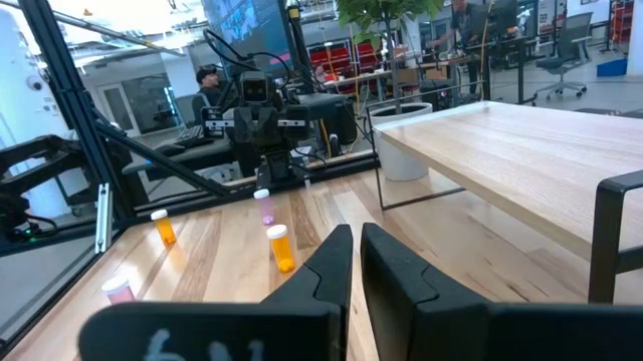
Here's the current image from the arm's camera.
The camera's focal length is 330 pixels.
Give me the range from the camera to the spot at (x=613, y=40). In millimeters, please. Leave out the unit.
3462
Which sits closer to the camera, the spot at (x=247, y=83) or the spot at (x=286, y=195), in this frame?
spot at (x=247, y=83)
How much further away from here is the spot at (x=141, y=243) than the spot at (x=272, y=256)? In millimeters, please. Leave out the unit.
141
